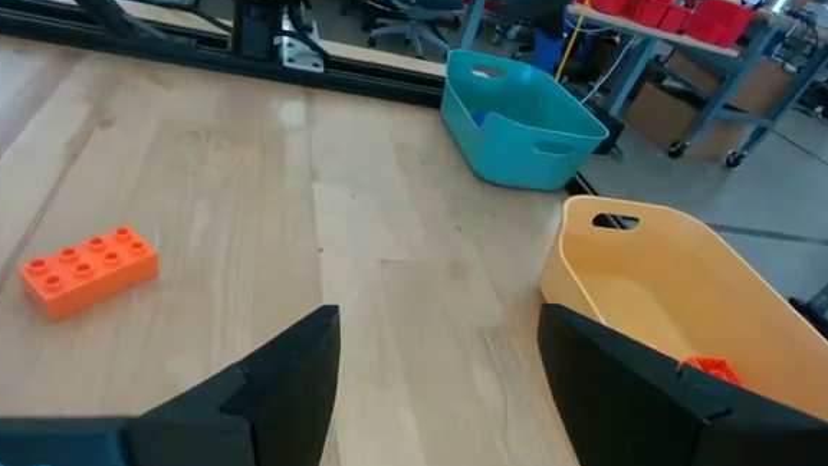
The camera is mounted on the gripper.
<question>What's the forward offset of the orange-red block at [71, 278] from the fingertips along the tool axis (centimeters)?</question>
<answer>13.6 cm</answer>
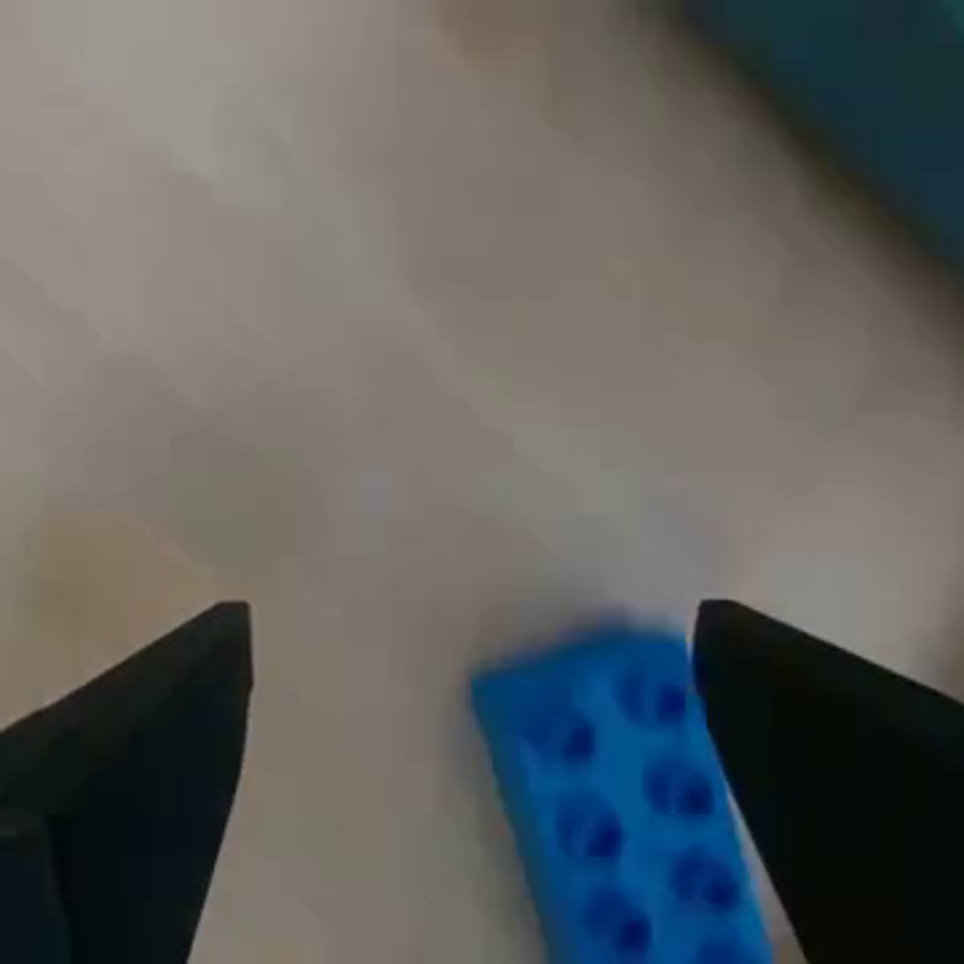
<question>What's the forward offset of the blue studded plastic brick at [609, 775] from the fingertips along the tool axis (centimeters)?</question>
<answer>1.0 cm</answer>
